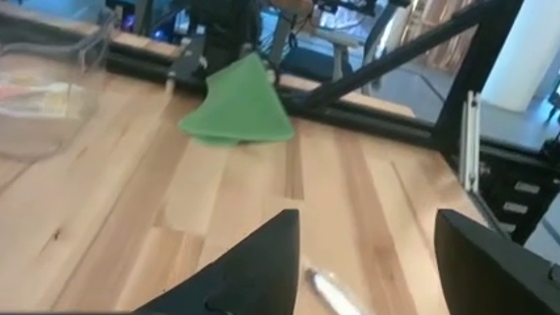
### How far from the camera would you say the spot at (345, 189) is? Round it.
Approximately 0.48 m

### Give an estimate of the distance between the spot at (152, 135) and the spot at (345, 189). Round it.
Approximately 0.22 m

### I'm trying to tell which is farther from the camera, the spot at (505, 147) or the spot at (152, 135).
The spot at (505, 147)

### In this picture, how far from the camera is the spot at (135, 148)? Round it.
Approximately 0.45 m

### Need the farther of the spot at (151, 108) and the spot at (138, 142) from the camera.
The spot at (151, 108)

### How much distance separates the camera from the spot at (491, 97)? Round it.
Approximately 3.91 m

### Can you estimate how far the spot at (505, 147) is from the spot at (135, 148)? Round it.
Approximately 0.57 m

